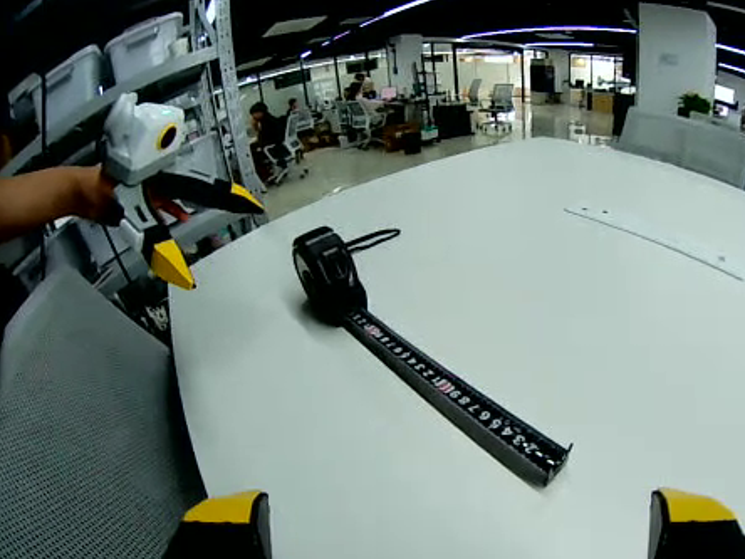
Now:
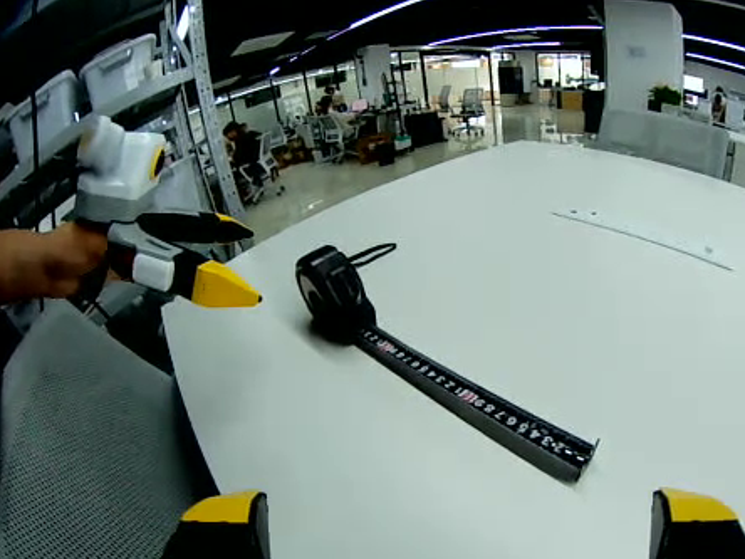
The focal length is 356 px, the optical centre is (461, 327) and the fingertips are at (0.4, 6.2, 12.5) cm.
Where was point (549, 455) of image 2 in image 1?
[518, 455]
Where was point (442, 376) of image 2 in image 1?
[421, 364]
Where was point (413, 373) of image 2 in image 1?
[395, 359]
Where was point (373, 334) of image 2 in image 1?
[361, 317]
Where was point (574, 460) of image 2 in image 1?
[544, 463]
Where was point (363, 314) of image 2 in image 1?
[354, 297]
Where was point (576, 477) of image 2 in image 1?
[544, 481]
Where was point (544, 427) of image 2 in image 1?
[517, 425]
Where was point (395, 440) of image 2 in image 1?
[368, 425]
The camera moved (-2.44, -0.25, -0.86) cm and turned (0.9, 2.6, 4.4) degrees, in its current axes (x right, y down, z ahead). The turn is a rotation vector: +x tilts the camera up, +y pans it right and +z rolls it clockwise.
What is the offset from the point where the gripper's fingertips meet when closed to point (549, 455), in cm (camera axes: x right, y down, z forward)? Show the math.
In image 1: (518, 455)
Lens distortion: small
Without the rotation = (518, 455) rotated by (-0.9, -2.6, -4.4) degrees = (512, 456)
Parallax in x = 512 - 549 = -37 px
Pixels from centre = 512 - 461 = 51 px
Depth = (focal length × move right - pixels from centre × move ahead) / parallax = (356 × (-2.44) - 51 × (-0.86)) / (-37) = (-868.64 - (-43.86)) / (-37) = -824.78 / (-37) = 22.3 cm
Right of the camera ≈ 5.9 cm
Down from the camera ≈ 8.6 cm
Offset = (right, down, depth) - fingertips = (5.9, 8.6, 22.3) - (0.4, 6.2, 12.5) = (5.5, 2.4, 9.8) cm
Between the fingers? no
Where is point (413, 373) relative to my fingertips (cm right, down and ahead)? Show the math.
In image 1: (395, 359)
Lens distortion: small
Without the rotation = (395, 359) rotated by (-0.9, -2.6, -4.4) degrees = (381, 371)
Parallax in x = 381 - 413 = -32 px
Pixels from centre = 381 - 461 = -80 px
Depth = (focal length × move right - pixels from centre × move ahead) / parallax = (356 × (-2.44) - (-80) × (-0.86)) / (-32) = (-868.64 - 68.8) / (-32) = -937.44 / (-32) = 29.3 cm
Right of the camera = (x - centre x) × depth / focal length = (413 - 461) × 29.3 / 356 = -4.0 cm
Down from the camera = (y - centre y) × depth / focal length = (373 - 327) × 29.3 / 356 = 3.8 cm
Offset = (right, down, depth) - fingertips = (-4.0, 3.8, 29.3) - (0.4, 6.2, 12.5) = (-4.4, -2.4, 16.8) cm
Between the fingers? no
